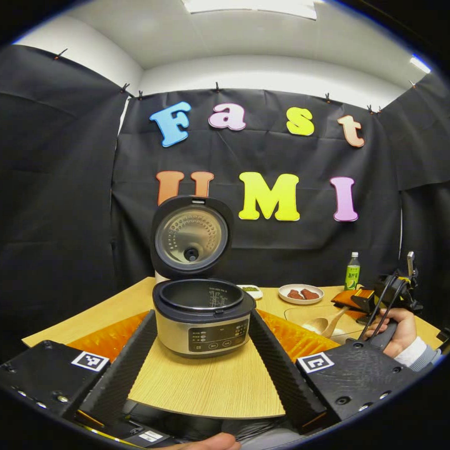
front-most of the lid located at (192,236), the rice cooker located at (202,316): the rice cooker
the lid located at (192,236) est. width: 8.0 inches
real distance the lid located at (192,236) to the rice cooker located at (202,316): 9.7 inches
